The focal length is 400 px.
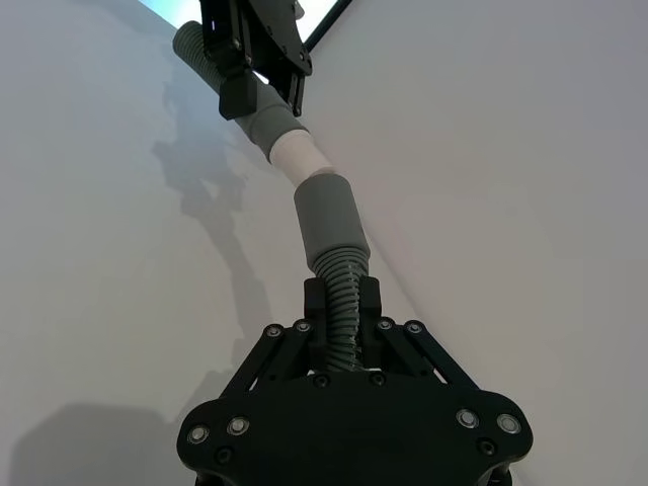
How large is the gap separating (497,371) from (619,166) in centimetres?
28.6

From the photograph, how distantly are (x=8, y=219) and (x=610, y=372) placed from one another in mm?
552

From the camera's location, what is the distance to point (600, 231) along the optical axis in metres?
0.46

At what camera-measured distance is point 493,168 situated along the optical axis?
56.8 cm

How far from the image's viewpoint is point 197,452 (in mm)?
101

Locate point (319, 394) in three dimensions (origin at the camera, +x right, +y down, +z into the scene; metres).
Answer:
(-0.002, 0.045, 0.119)

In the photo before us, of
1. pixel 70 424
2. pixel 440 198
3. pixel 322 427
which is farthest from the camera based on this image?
pixel 440 198

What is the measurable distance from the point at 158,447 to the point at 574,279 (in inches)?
18.45

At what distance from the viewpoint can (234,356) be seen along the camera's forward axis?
0.27 m

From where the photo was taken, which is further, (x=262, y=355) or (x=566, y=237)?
(x=566, y=237)

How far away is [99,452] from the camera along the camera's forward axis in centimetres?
18.4

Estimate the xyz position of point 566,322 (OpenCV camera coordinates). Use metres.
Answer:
(0.282, 0.093, 0.463)

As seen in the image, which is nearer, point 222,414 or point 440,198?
point 222,414

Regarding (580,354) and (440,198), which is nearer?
(580,354)

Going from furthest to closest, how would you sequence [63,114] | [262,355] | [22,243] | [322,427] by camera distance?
1. [63,114]
2. [22,243]
3. [262,355]
4. [322,427]

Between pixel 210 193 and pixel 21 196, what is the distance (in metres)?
0.16

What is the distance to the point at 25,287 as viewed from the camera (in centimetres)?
21.5

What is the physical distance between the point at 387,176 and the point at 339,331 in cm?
56.4

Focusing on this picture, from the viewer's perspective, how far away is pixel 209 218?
36.0cm

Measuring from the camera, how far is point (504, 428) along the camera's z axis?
106 mm

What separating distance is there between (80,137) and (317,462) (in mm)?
334

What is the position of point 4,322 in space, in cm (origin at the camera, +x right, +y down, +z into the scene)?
(-16.0, 4.0, 19.7)

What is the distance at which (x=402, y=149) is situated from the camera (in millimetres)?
685
